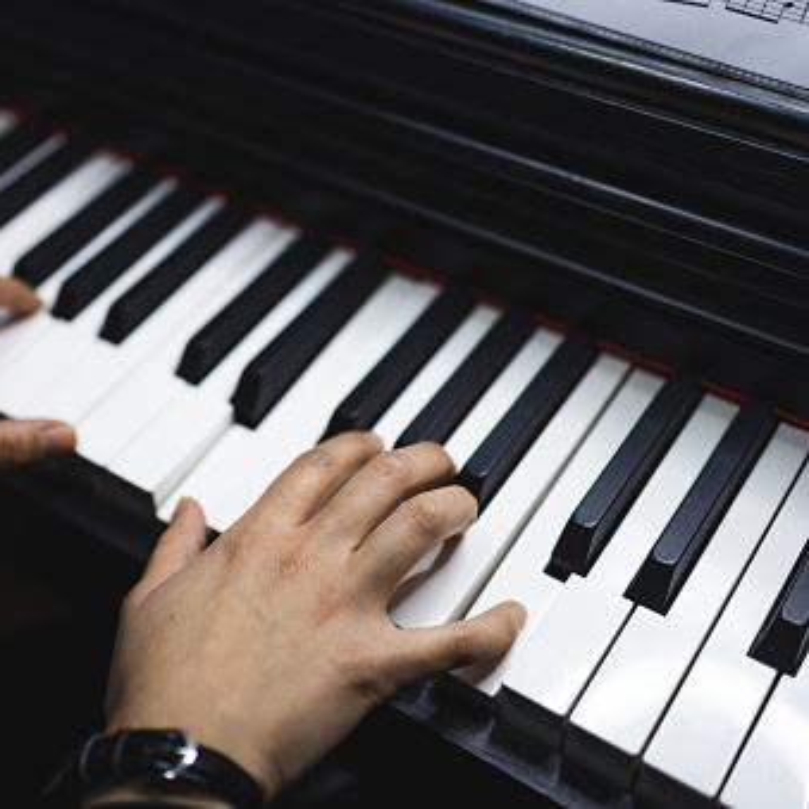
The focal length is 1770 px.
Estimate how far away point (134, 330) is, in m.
0.73
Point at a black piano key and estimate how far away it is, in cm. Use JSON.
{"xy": [702, 509], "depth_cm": 63.1}
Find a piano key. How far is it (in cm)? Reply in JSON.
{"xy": [602, 593], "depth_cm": 61.8}
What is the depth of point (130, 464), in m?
0.67
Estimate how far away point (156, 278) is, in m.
0.74
